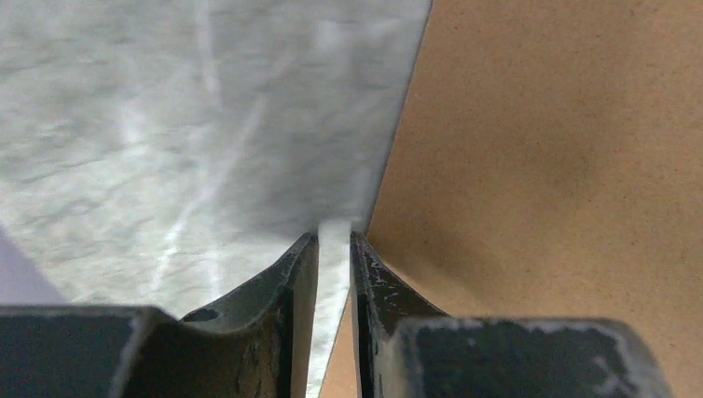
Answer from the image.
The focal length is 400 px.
Relative to the camera, the point at 118,300 sits at a depth of 16.5 cm.
Comparing the point at 638,125 with the point at 339,318, the nearer to the camera is the point at 638,125.
From where the picture was taken, the point at 470,25 is about 11.0 cm away.
The distance between the camera and the point at 420,6 comes out to 11.0 cm.
The camera is separated from the point at 277,12 by 10.9 cm.
From the viewpoint of this photo, the point at 182,64 is 11.5 cm away.
As the crow flies, the point at 339,318 to the point at 470,25 is 12.6 cm.
From the point at 420,6 to the point at 277,12 it is 3.9 cm.
